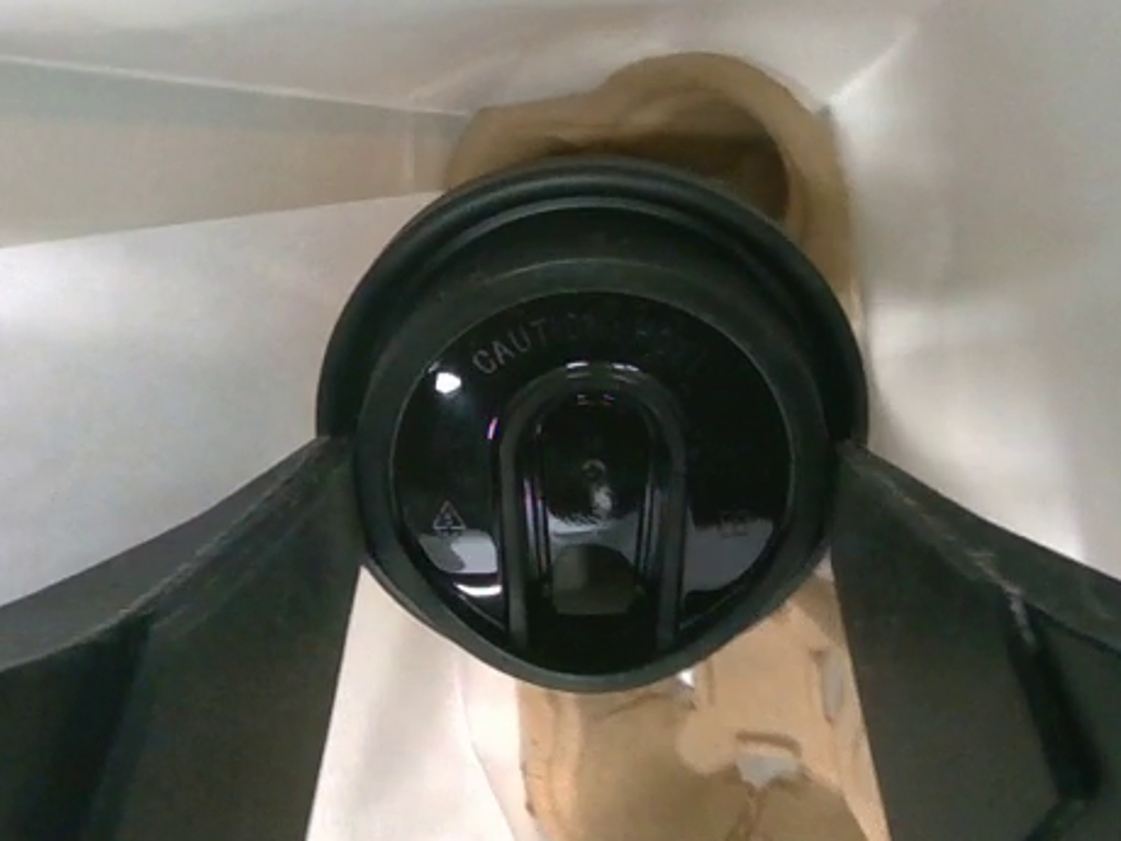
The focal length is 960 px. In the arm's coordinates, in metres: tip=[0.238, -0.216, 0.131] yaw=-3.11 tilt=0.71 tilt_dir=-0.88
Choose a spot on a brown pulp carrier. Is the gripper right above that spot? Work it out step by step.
Brown pulp carrier: pixel (666, 830)
Spot straight below the gripper: (597, 463)
Gap right in the image ≈ 0.008 m
Gap up in the image ≈ -0.079 m
Image right, in the arm's axes = (cos(yaw), sin(yaw)) = (cos(-3.11), sin(-3.11)) = (-1.000, -0.032)
Image up, in the arm's axes = (-sin(yaw), cos(yaw)) = (0.032, -1.000)
Move = gap right · image right + gap up · image up = 0.008 · (-1.000, -0.032) + (-0.079) · (0.032, -1.000) = (-0.011, 0.079) m
New position = tip + move = (0.238, -0.216) + (-0.011, 0.079) = (0.227, -0.137) m
Distance to move = √((-0.011)² + 0.079²) = 0.080 m
Lined up (within 0.02 m)? 0.080 ≥ 0.02, so no
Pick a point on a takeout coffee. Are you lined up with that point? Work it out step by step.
Takeout coffee: pixel (593, 318)
Spot straight below the gripper: (597, 463)
Gap right in the image ≈ 0.004 m
Gap up in the image ≈ 0.026 m
Image right, in the arm's axes = (cos(yaw), sin(yaw)) = (cos(-3.11), sin(-3.11)) = (-1.000, -0.032)
Image up, in the arm's axes = (-sin(yaw), cos(yaw)) = (0.032, -1.000)
Move = gap right · image right + gap up · image up = 0.004 · (-1.000, -0.032) + 0.026 · (0.032, -1.000) = (-0.003, -0.026) m
New position = tip + move = (0.238, -0.216) + (-0.003, -0.026) = (0.235, -0.242) m
Distance to move = √((-0.003)² + (-0.026)²) = 0.026 m
Lined up (within 0.02 m)? 0.026 ≥ 0.02, so no
